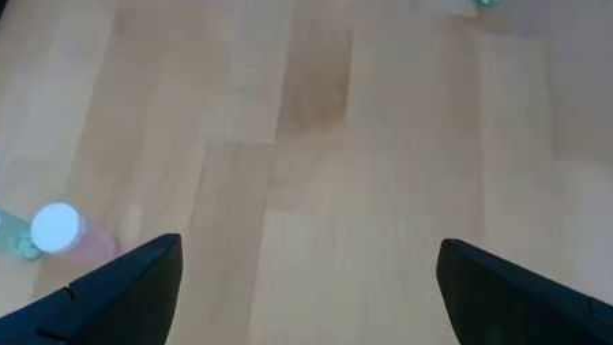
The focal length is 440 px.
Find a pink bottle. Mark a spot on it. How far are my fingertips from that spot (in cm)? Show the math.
Where the fingertips would meet: at (311, 259), depth ≈ 11.0 cm
Pink bottle: at (68, 237), depth ≈ 22.9 cm
Ahead = object depth − fingertip depth = 22.9 − 11.0 = 11.9 cm
Right of the fingertips ≈ -11.6 cm
Down from the fingertips ≈ 1.0 cm
Straight-line distance = √(ahead² + right² + down²) = √(11.9² + (-11.6)² + 1.0²) = 16.6 cm
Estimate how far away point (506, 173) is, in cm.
29.3
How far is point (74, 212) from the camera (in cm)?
23.4
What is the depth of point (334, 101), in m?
0.320
